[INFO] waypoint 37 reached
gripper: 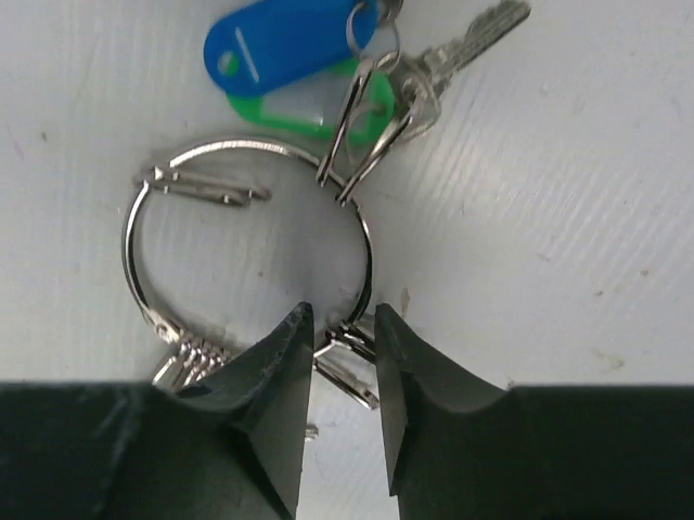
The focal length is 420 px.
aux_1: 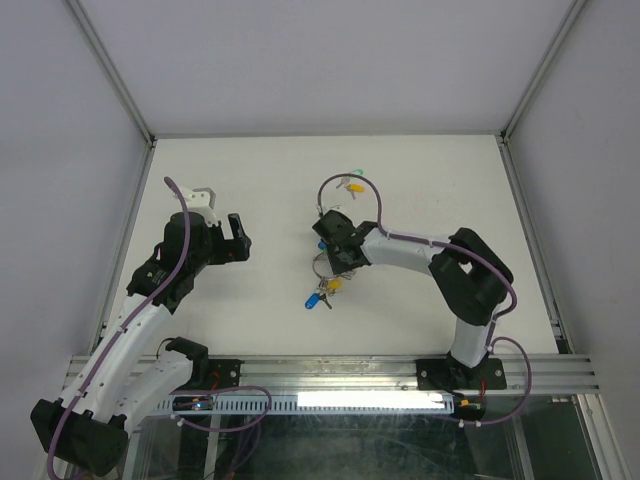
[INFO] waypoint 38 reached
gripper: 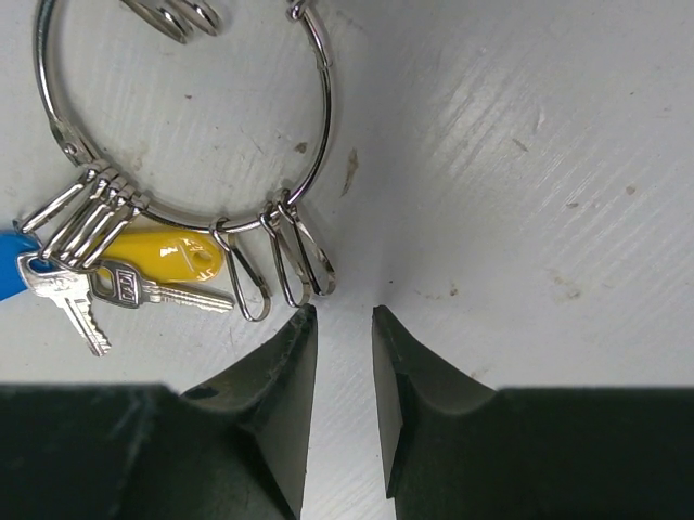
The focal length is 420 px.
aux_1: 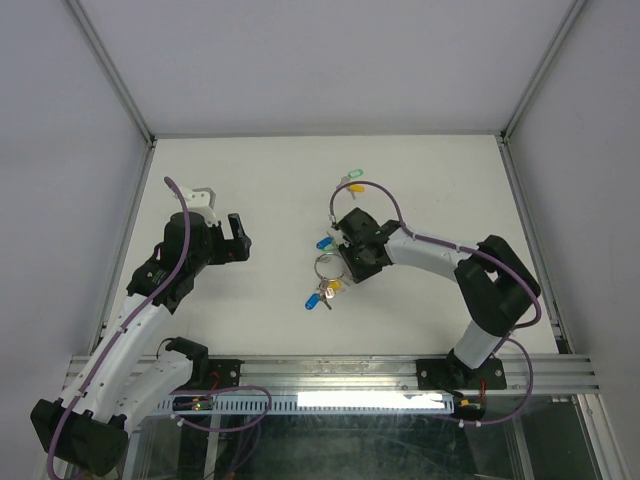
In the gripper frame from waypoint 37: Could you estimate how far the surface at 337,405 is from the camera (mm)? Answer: Maybe 169mm.
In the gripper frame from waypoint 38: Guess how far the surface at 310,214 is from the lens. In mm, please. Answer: 138mm.
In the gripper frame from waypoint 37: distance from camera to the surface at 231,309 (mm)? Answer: About 151mm.
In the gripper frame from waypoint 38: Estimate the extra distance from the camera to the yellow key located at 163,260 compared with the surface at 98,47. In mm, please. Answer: It's 31mm farther away.
